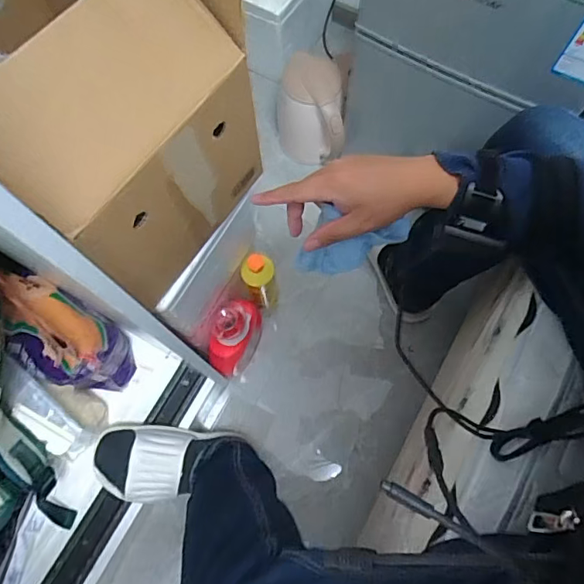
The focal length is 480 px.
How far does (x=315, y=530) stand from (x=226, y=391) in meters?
0.30

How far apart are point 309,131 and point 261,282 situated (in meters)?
0.42

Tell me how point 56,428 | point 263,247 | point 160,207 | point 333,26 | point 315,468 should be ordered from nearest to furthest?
1. point 160,207
2. point 56,428
3. point 315,468
4. point 263,247
5. point 333,26

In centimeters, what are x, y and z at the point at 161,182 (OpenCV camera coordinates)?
(-12.6, -11.1, 46.4)

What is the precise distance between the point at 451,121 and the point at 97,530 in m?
1.16

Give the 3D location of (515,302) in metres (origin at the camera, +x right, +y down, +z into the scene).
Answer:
(0.287, 0.009, 0.605)

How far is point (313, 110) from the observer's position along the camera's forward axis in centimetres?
99.2

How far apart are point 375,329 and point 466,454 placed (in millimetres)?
536

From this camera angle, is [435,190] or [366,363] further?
[366,363]

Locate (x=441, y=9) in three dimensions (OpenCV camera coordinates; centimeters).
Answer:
(21.9, -41.4, 63.0)

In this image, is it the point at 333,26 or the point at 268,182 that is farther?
the point at 333,26

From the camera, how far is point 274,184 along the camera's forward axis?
1181mm

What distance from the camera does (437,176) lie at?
0.46m

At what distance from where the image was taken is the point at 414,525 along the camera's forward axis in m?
0.56

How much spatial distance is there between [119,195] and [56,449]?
518 millimetres

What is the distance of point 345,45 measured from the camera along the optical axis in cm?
134.6

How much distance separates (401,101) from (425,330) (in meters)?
0.56

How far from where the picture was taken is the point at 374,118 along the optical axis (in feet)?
3.86

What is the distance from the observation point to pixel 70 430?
2.639ft

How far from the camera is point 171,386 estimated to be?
0.92m

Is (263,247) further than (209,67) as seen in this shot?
Yes

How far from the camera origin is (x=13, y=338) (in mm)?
790

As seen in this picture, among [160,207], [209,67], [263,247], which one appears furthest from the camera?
[263,247]
